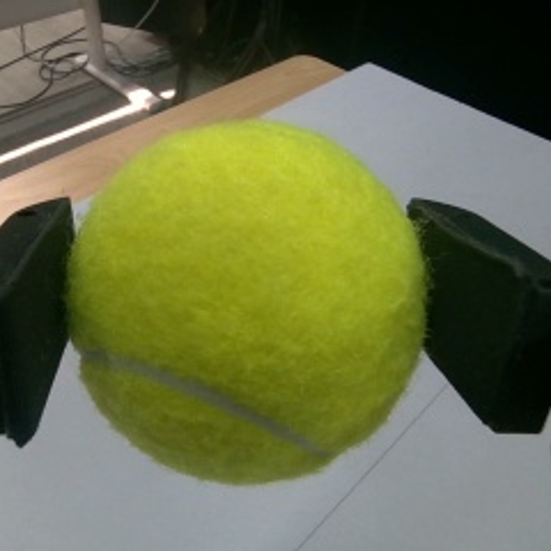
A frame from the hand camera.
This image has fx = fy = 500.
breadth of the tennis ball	6.6 cm.
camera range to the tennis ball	8.0 cm.
